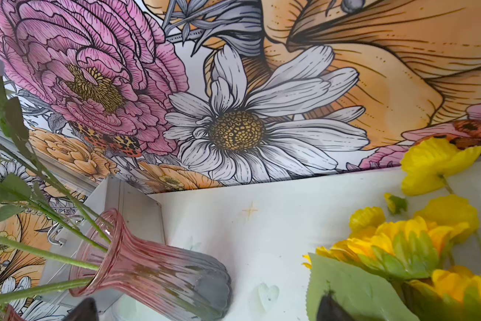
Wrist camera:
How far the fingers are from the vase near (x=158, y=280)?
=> 24.5 cm.
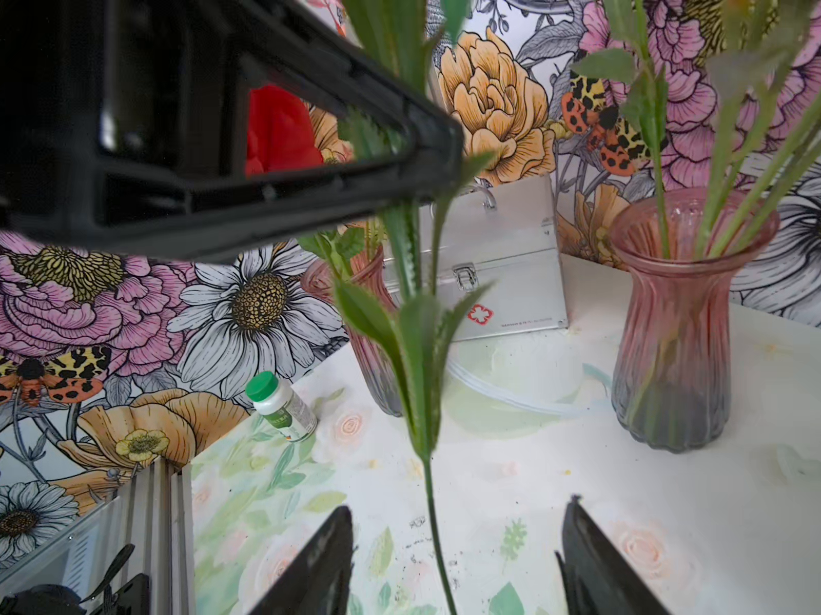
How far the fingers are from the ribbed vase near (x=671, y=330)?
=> 24.1 cm.
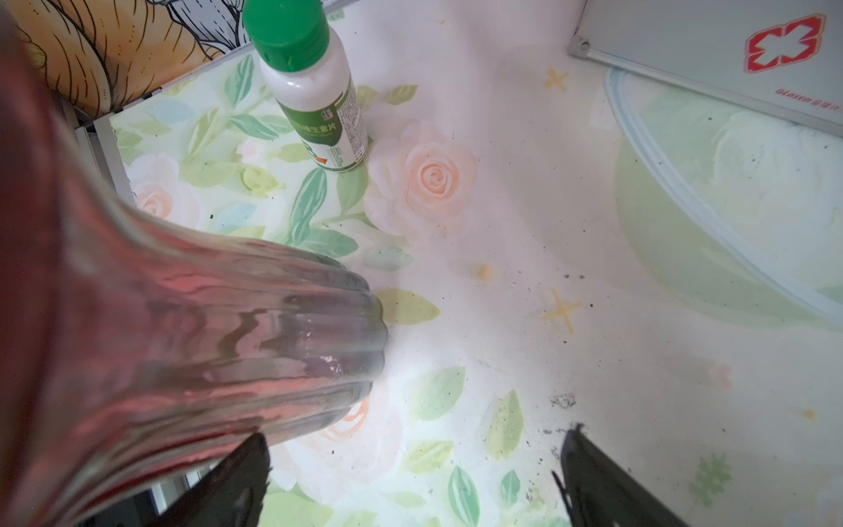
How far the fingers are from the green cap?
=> 18.5 cm.
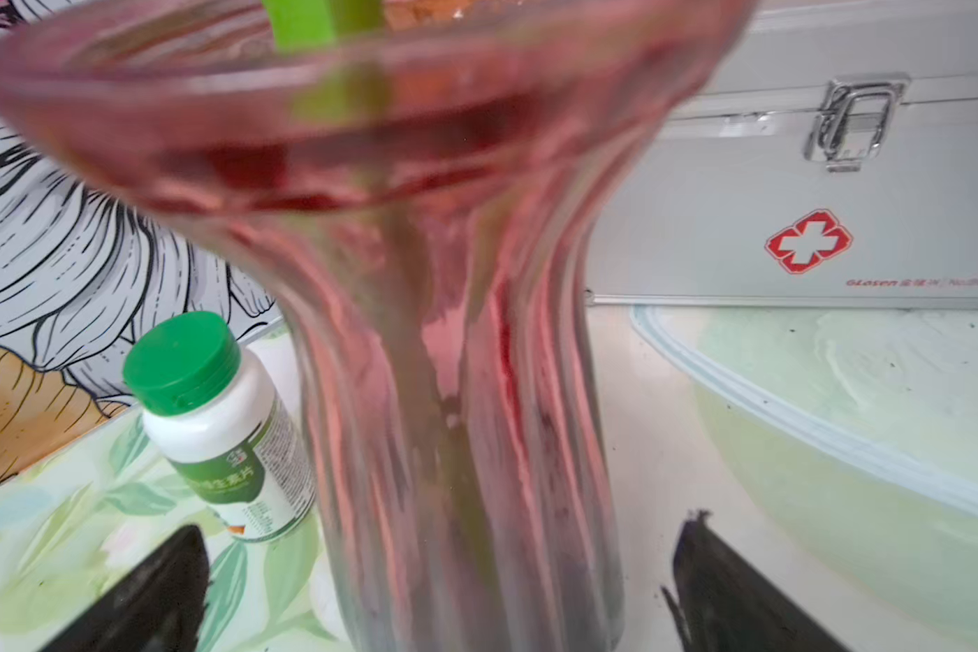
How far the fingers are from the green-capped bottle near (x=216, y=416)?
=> 12.1 cm.
